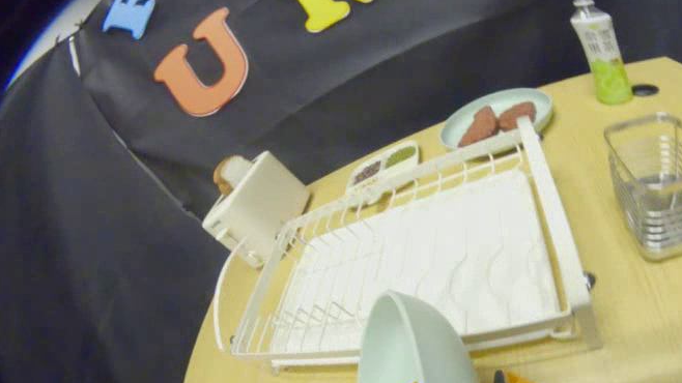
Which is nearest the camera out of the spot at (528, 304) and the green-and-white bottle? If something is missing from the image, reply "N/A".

spot at (528, 304)

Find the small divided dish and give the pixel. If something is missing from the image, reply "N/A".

(385, 167)

